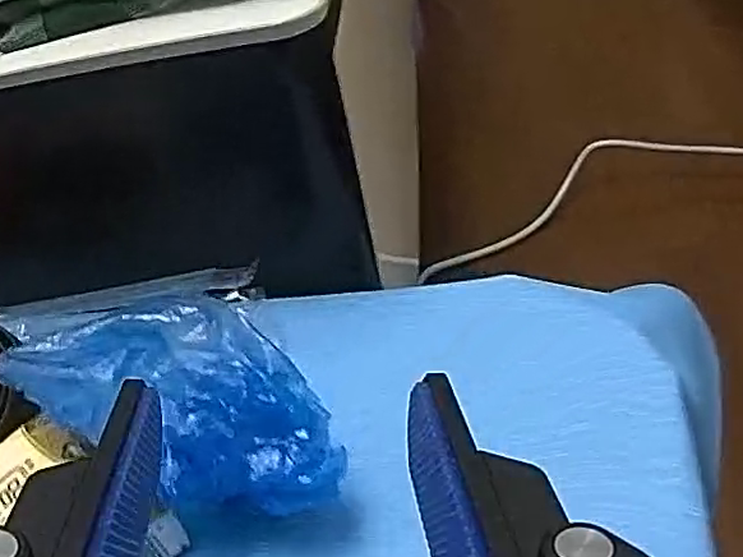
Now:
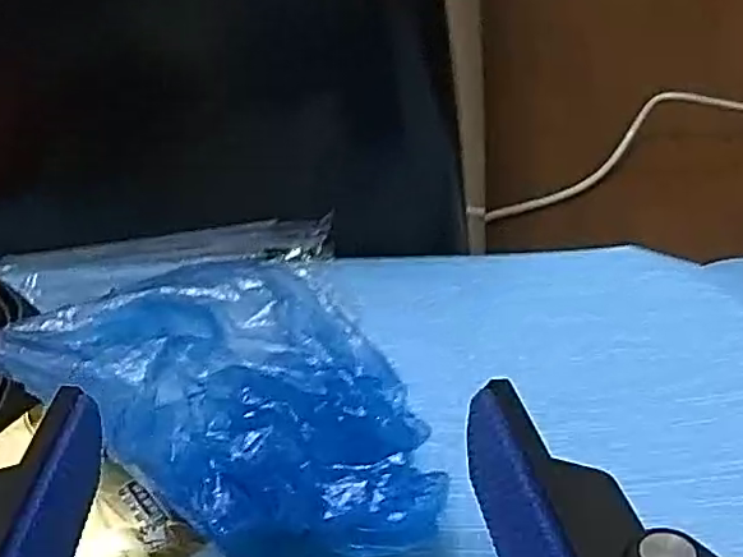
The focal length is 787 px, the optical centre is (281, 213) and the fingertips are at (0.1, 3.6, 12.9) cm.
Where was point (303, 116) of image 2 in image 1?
[234, 186]
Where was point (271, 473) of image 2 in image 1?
[208, 447]
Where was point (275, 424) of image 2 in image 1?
[208, 410]
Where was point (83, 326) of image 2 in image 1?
[66, 347]
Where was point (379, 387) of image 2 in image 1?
[287, 381]
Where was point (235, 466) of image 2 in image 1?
[180, 441]
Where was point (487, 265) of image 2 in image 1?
[392, 296]
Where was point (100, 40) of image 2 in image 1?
[70, 128]
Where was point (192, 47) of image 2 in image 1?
[143, 133]
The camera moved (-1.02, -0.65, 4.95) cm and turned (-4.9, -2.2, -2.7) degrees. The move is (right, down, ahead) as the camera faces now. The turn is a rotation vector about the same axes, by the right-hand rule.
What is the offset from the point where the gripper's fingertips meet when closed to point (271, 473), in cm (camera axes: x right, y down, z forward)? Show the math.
Match in image 1: (208, 447)
Lens distortion: small
With the camera's turn undone = (208, 447) rotated by (4.9, 2.2, 2.7) degrees = (231, 372)
Disparity in y = 372 - 473 = -101 px
Pixels from centre = 372 - 213 = 159 px
Depth = (focal length * move down - pixels from centre * move ahead) / disparity = (787 * (-0.65) - 159 * 4.95) / (-101) = (-511.55 - 787.05) / (-101) = -1298.6 / (-101) = 12.9 cm
Right of the camera = (x - centre x) * depth / focal length = (271 - 281) * 12.9 / 787 = -0.2 cm
Down from the camera = (y - centre y) * depth / focal length = (473 - 213) * 12.9 / 787 = 4.3 cm
From the fingertips = (right, down, depth) - fingertips = (-0.2, 4.3, 12.9) - (0.1, 3.6, 12.9) = (-0.3, 0.7, 0.0) cm
Between the fingers? yes
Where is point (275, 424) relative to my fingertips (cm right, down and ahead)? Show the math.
Match in image 1: (208, 410)
Lens distortion: small
With the camera's turn undone = (208, 410) rotated by (4.9, 2.2, 2.7) degrees = (232, 336)
Disparity in y = 336 - 424 = -88 px
Pixels from centre = 336 - 213 = 123 px
Depth = (focal length * move down - pixels from centre * move ahead) / disparity = (787 * (-0.65) - 123 * 4.95) / (-88) = (-511.55 - 608.85) / (-88) = -1120.4 / (-88) = 12.7 cm
Right of the camera = (x - centre x) * depth / focal length = (275 - 281) * 12.7 / 787 = -0.1 cm
Down from the camera = (y - centre y) * depth / focal length = (424 - 213) * 12.7 / 787 = 3.4 cm
From the fingertips = (right, down, depth) - fingertips = (-0.1, 3.4, 12.7) - (0.1, 3.6, 12.9) = (-0.2, -0.2, -0.2) cm
Between the fingers? yes
